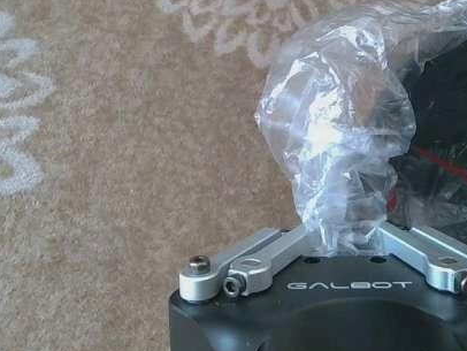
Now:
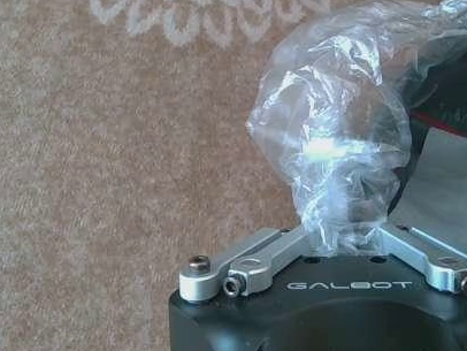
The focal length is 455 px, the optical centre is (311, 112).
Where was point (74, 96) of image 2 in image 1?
[165, 106]
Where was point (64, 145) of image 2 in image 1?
[155, 151]
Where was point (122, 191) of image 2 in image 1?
[205, 199]
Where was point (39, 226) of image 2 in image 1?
[131, 224]
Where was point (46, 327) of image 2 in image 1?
[133, 318]
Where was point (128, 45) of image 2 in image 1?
[215, 63]
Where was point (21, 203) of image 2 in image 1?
[116, 201]
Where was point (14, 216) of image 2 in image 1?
[109, 213]
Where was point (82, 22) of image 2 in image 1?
[175, 39]
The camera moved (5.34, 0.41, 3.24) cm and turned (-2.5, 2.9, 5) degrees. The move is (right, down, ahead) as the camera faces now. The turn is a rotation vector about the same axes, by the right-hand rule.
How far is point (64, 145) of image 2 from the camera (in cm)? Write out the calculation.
Same point in image 1: (155, 151)
Lens distortion: small
Without the rotation = (155, 151) rotated by (2.5, -2.9, -5) degrees = (133, 146)
Disparity in x = 133 − 64 = 69 px
Pixels from centre = 133 − 311 = -178 px
Depth = (focal length × move right − pixels from centre × move ahead) ÷ disparity = (455 × 5.34 − (-178) × 3.24) ÷ 69 = (2429.7 − (-576.72)) ÷ 69 = 3006.42 ÷ 69 = 43.6 cm
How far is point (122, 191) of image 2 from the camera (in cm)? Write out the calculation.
Same point in image 1: (205, 199)
Lens distortion: small
Without the rotation = (205, 199) rotated by (2.5, -2.9, -5) degrees = (189, 189)
Disparity in x = 189 − 122 = 67 px
Pixels from centre = 189 − 311 = -122 px
Depth = (focal length × move right − pixels from centre × move ahead) ÷ disparity = (455 × 5.34 − (-122) × 3.24) ÷ 67 = (2429.7 − (-395.28)) ÷ 67 = 2824.98 ÷ 67 = 42.2 cm
